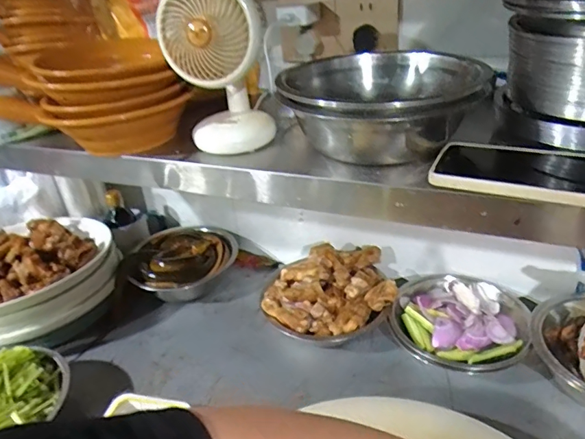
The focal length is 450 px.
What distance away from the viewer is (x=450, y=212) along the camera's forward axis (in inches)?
15.20

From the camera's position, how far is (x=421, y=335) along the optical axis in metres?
0.62

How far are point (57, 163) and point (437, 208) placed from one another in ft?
1.53

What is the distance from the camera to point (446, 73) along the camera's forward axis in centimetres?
46.3

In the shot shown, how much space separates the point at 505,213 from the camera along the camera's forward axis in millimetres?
365

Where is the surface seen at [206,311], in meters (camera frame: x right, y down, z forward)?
(-0.147, 0.158, 0.768)

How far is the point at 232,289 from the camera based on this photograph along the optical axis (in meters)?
0.82

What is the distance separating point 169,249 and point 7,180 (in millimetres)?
304

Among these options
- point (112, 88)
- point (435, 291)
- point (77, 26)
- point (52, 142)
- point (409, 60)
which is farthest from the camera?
point (435, 291)

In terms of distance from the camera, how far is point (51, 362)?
613 mm

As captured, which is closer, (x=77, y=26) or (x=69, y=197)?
(x=77, y=26)

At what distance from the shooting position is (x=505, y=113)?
474mm

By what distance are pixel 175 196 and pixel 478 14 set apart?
24.74 inches

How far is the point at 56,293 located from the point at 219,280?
0.27 metres

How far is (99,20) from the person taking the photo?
596 mm

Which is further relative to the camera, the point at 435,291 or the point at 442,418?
the point at 435,291

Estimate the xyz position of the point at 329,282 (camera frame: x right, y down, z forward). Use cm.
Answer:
(5.8, 9.9, 70.2)

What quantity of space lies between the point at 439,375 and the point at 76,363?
1.763 feet

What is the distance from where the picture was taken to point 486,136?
1.643 feet

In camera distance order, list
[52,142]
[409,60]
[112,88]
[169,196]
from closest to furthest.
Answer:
[112,88] → [409,60] → [52,142] → [169,196]

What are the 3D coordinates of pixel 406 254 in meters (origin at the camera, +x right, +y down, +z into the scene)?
(0.189, 0.058, 0.745)

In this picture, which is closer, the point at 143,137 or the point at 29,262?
the point at 143,137

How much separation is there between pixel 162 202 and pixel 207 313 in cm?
28.2
